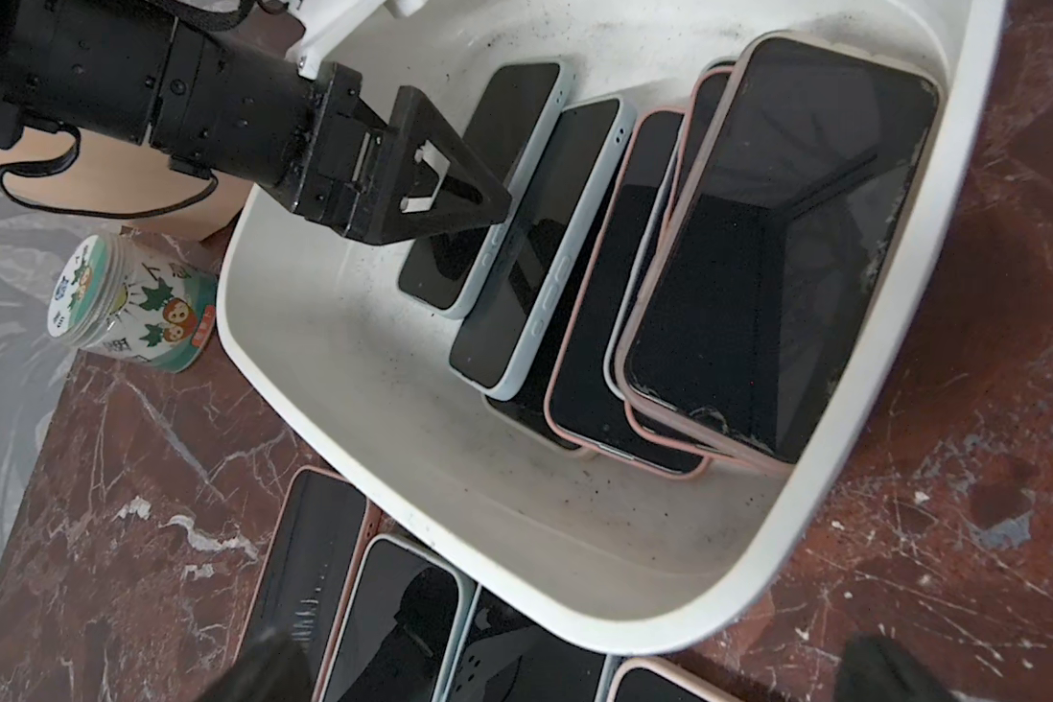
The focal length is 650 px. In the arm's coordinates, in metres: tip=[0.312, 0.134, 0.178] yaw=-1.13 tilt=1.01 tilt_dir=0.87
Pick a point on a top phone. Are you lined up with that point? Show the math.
Top phone: at (756, 295)
Going straight down, the gripper lands at: (842, 627)
Gap right in the image ~ -0.006 m
Gap up in the image ~ 0.105 m
Image right, in the arm's axes = (cos(yaw), sin(yaw)) = (cos(-1.13), sin(-1.13)) = (0.427, -0.904)
Image up, in the arm's axes = (-sin(yaw), cos(yaw)) = (0.904, 0.427)
Move = gap right * image right + gap up * image up = -0.006 * (0.427, -0.904) + 0.105 * (0.904, 0.427) = (0.092, 0.050) m
Goal = tip + move = (0.312, 0.134) + (0.092, 0.050) = (0.404, 0.184) m
Distance to move = sqrt(0.092**2 + 0.050**2) = 0.105 m
Lined up (within 0.02 m)? 0.105 >= 0.02, so no
